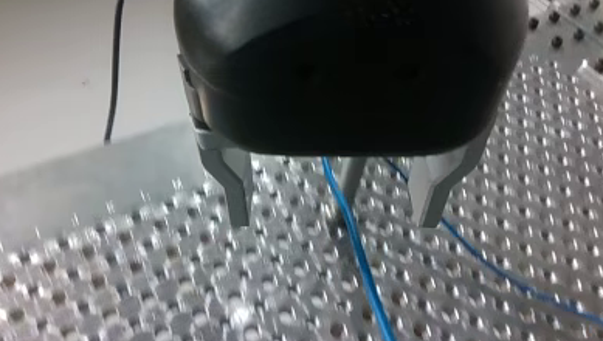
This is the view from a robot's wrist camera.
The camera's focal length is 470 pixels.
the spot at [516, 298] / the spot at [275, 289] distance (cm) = 14
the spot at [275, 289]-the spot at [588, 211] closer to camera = spot at [275, 289]
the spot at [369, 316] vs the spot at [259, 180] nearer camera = spot at [369, 316]
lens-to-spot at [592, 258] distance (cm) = 29
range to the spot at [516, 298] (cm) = 27
